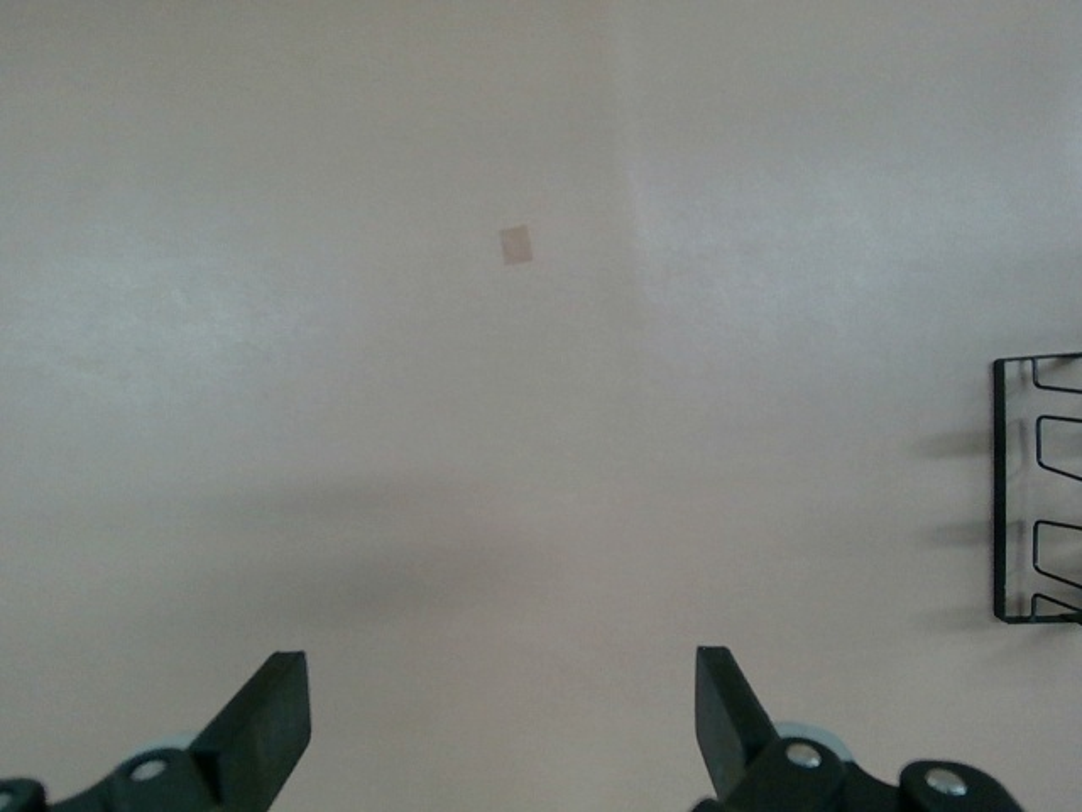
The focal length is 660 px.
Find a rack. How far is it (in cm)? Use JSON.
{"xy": [1035, 410], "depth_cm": 54.6}
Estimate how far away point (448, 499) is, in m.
0.570
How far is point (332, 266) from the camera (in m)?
0.557
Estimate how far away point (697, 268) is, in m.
0.546
